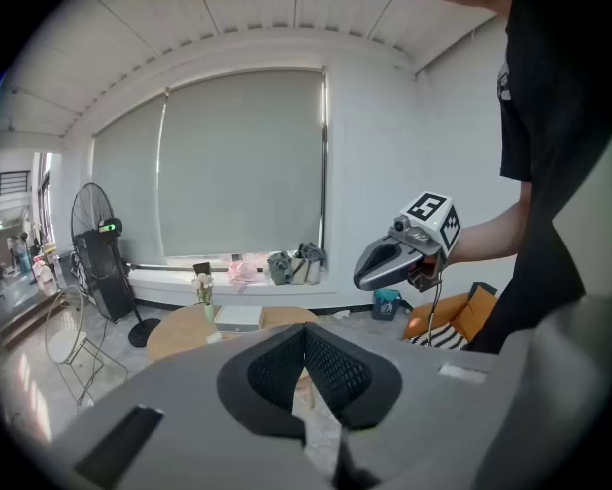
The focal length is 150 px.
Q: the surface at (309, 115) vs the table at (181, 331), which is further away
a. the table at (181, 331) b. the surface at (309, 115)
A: b
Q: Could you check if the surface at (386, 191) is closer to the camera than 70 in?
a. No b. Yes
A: b
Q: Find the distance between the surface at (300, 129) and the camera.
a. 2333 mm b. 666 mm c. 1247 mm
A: c
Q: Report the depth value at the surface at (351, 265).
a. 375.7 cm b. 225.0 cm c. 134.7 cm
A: c
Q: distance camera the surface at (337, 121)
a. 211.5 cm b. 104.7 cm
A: b
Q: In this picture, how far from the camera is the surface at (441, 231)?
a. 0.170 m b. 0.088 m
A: a
